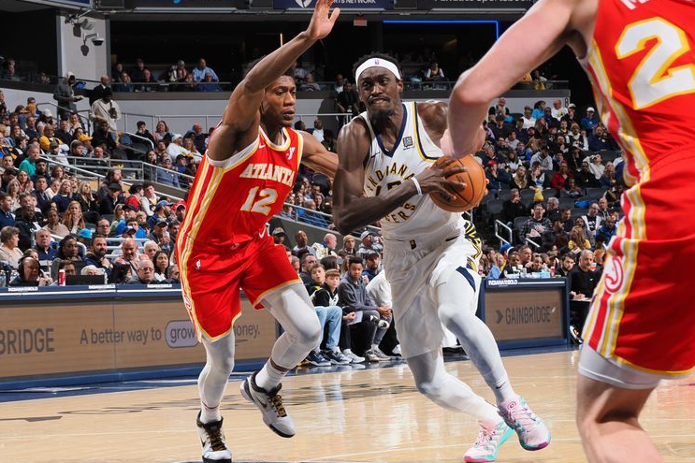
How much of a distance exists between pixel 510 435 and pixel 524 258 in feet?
39.9

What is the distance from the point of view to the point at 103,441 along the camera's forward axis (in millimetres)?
6981

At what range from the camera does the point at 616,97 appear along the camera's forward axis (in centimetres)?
262

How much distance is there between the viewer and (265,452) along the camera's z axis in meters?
6.16

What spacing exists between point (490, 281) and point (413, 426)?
8603mm

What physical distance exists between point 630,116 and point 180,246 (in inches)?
160

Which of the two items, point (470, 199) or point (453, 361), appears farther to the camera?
point (453, 361)

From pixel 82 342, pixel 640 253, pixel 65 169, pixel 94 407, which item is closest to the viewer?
pixel 640 253

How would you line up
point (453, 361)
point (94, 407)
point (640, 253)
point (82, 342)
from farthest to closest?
point (453, 361)
point (82, 342)
point (94, 407)
point (640, 253)

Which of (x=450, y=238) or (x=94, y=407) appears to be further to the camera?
(x=94, y=407)

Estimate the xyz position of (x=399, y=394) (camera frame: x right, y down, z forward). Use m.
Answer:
(0.48, 1.48, 9.45)

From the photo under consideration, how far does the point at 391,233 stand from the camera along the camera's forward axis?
19.2 feet

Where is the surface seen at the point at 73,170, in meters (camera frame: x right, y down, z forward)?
(-5.14, -1.14, 19.55)

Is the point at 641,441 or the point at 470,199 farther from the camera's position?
the point at 470,199

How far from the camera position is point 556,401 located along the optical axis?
8.37m

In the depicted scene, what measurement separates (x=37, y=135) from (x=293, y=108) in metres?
14.8

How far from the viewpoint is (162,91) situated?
1095 inches

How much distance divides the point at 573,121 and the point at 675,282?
27979 millimetres

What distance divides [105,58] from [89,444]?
2300 cm

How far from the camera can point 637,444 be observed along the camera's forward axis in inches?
102

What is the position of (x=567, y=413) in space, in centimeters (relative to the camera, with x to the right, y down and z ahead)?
(158, 132, 748)

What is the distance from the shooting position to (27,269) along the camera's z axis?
11.5 meters

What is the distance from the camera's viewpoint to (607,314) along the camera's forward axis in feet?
8.36
